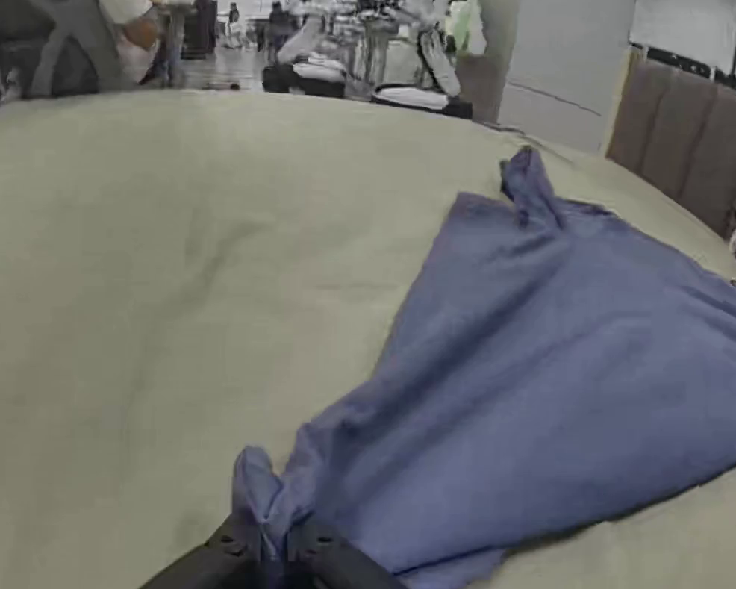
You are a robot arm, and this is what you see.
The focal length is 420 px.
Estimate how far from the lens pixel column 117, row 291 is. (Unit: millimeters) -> 203 millimeters
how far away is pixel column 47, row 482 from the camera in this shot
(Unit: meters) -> 0.107 meters
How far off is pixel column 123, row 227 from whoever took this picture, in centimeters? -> 26.2 centimeters
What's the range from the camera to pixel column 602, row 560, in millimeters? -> 143 millimeters
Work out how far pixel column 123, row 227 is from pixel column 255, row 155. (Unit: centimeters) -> 21.6 centimeters
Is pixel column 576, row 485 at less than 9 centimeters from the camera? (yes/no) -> No
